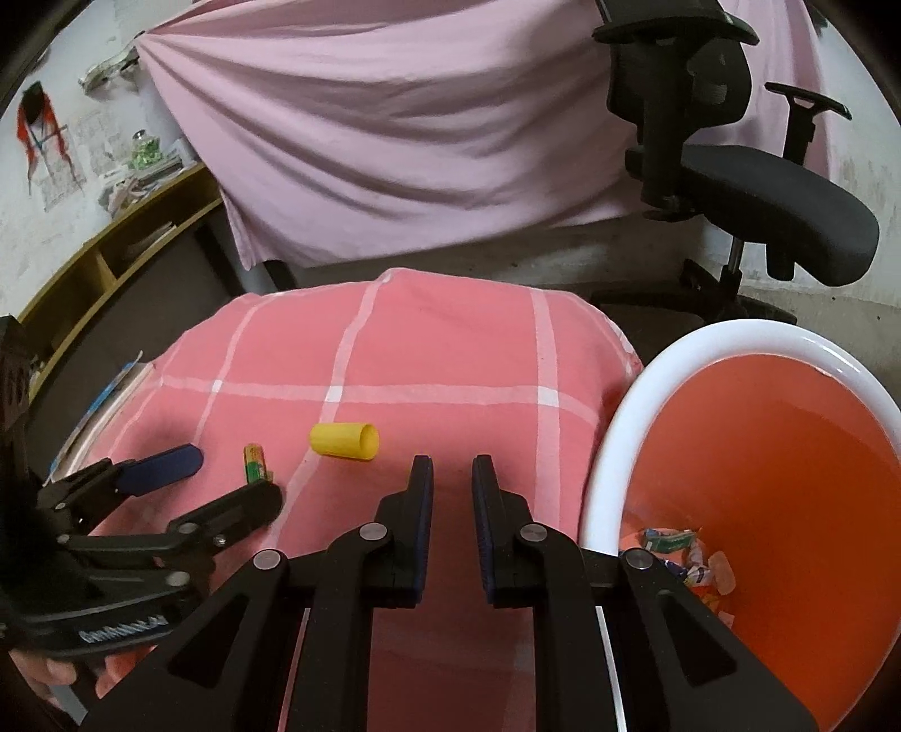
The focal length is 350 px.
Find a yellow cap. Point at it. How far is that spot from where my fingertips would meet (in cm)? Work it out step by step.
Where the fingertips would meet: at (450, 471), depth ≈ 12.9 cm
Yellow cap: at (345, 441), depth ≈ 13.9 cm
Forward = object depth - fingertip depth = 13.9 - 12.9 = 1.0 cm
Right of the fingertips ≈ -4.4 cm
Down from the fingertips ≈ -0.9 cm
Distance = √(forward² + right² + down²) = √(1.0² + (-4.4)² + (-0.9)²) = 4.6 cm
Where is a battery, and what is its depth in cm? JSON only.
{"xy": [255, 462], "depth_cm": 14.9}
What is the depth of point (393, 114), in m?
0.638
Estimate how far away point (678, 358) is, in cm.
15.5
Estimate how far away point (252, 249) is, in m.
0.935
